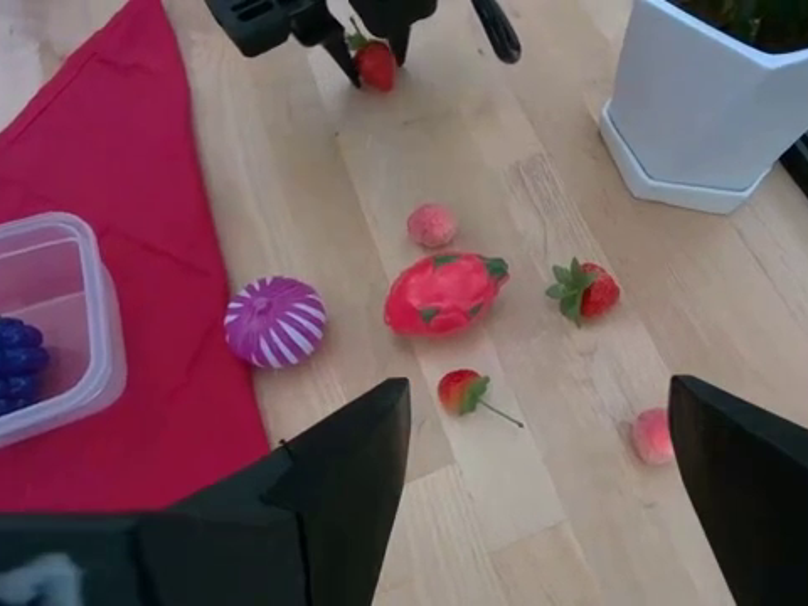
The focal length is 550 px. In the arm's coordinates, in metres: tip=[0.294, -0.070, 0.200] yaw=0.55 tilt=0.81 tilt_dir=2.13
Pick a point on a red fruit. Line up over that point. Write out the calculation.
Red fruit: pixel (586, 292)
Spot straight below the gripper: (506, 509)
Offset right in the image ≈ 0.048 m
Offset up in the image ≈ 0.121 m
Image right, in the arm's axes = (cos(yaw), sin(yaw)) = (cos(0.55), sin(0.55)) = (0.853, 0.523)
Image up, in the arm's axes = (-sin(yaw), cos(yaw)) = (-0.523, 0.853)
Move = offset right · image right + offset up · image up = 0.048 · (0.853, 0.523) + 0.121 · (-0.523, 0.853) = (-0.022, 0.128) m
Goal = tip + move = (0.294, -0.070) + (-0.022, 0.128) = (0.272, 0.058) m
Distance to move = √((-0.022)² + 0.128²) = 0.130 m
Lined up already (within 0.02 m)? 0.130 ≥ 0.02, so no
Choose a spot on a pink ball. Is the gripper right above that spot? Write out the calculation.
Pink ball: pixel (433, 221)
Spot straight below the gripper: (506, 509)
Offset right in the image ≈ -0.046 m
Offset up in the image ≈ 0.171 m
Image right, in the arm's axes = (cos(yaw), sin(yaw)) = (cos(0.55), sin(0.55)) = (0.853, 0.523)
Image up, in the arm's axes = (-sin(yaw), cos(yaw)) = (-0.523, 0.853)
Move = offset right · image right + offset up · image up = -0.046 · (0.853, 0.523) + 0.171 · (-0.523, 0.853) = (-0.129, 0.122) m
Goal = tip + move = (0.294, -0.070) + (-0.129, 0.122) = (0.165, 0.052) m
Distance to move = √((-0.129)² + 0.122²) = 0.178 m
Lined up (within 0.02 m)? 0.178 ≥ 0.02, so no
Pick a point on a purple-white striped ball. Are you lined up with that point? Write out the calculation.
Purple-white striped ball: pixel (275, 318)
Spot straight below the gripper: (506, 509)
Offset right in the image ≈ -0.128 m
Offset up in the image ≈ 0.094 m
Image right, in the arm's axes = (cos(yaw), sin(yaw)) = (cos(0.55), sin(0.55)) = (0.853, 0.523)
Image up, in the arm's axes = (-sin(yaw), cos(yaw)) = (-0.523, 0.853)
Move = offset right · image right + offset up · image up = -0.128 · (0.853, 0.523) + 0.094 · (-0.523, 0.853) = (-0.158, 0.013) m
Goal = tip + move = (0.294, -0.070) + (-0.158, 0.013) = (0.136, -0.057) m
Distance to move = √((-0.158)² + 0.013²) = 0.159 m
Lined up (within 0.02 m)? 0.159 ≥ 0.02, so no
